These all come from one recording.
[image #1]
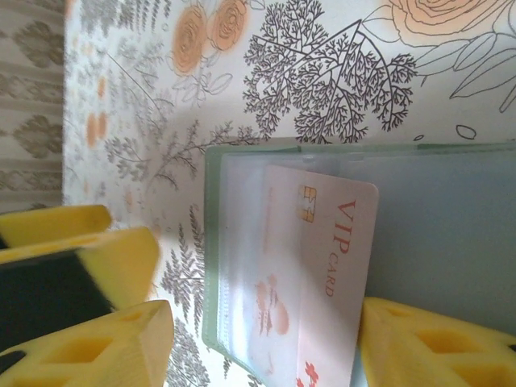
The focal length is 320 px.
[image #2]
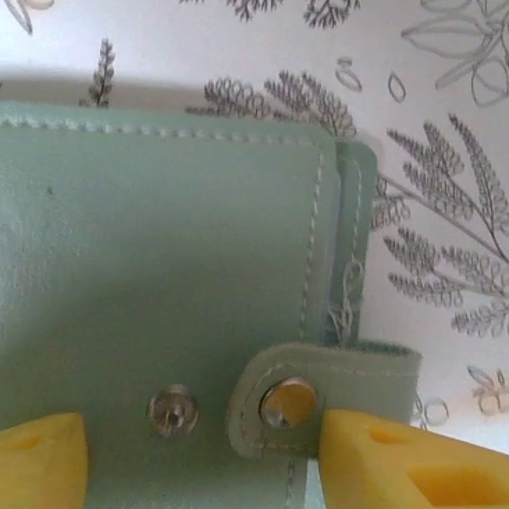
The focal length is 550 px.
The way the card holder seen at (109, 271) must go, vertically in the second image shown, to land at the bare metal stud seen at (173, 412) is down.
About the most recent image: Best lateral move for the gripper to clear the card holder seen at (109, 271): right.
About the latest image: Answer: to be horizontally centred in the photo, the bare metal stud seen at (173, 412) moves right.
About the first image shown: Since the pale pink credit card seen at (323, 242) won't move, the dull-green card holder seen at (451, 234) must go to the left in the image to meet it.
